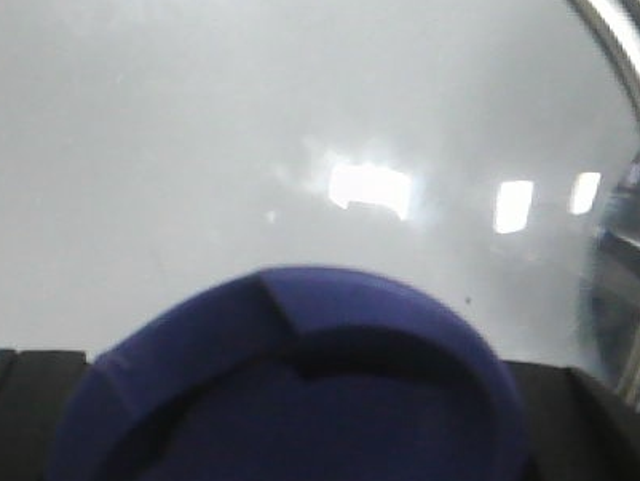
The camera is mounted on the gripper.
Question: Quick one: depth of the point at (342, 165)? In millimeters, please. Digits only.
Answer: 285

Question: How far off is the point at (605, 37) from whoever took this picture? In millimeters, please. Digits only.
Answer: 153

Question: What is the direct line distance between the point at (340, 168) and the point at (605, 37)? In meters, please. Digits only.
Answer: 0.141

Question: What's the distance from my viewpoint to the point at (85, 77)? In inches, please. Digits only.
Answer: 10.9

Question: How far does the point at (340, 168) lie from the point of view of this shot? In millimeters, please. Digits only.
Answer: 285

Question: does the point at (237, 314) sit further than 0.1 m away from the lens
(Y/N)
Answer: N

